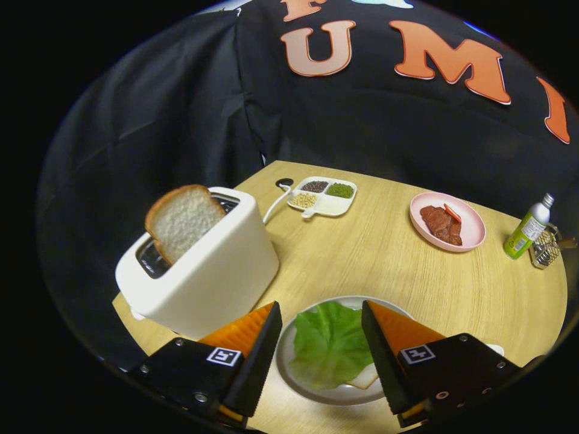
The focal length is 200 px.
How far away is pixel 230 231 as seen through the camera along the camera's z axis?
0.682 ft

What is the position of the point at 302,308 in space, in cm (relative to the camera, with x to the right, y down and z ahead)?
(1.5, 16.2, 27.7)

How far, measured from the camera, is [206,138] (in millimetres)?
801

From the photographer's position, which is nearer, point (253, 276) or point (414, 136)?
point (253, 276)

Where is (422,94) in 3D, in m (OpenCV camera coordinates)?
(0.367, -0.434, 0.375)

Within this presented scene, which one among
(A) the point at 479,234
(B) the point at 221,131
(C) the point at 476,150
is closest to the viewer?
(A) the point at 479,234

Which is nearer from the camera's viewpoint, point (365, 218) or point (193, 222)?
point (193, 222)

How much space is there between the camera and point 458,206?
15.02 inches

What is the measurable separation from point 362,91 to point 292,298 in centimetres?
70.6

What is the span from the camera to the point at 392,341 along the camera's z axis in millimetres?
71

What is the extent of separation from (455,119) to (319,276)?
62.2 centimetres

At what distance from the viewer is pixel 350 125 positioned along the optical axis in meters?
0.624

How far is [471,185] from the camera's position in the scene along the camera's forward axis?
433 millimetres

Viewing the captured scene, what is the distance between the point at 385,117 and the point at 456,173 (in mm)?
317

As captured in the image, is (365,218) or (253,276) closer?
(253,276)

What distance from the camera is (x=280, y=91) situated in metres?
0.711

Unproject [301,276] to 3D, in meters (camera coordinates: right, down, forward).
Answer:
(0.018, 0.118, 0.329)

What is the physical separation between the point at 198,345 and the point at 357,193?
0.524 metres

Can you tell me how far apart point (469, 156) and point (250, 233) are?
2.140 ft

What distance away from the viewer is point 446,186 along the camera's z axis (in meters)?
0.506

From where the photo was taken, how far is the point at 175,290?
152 mm

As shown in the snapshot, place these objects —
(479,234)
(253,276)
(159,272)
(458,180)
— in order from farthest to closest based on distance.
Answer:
(458,180) > (479,234) > (253,276) > (159,272)

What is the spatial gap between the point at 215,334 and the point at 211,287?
0.111 metres
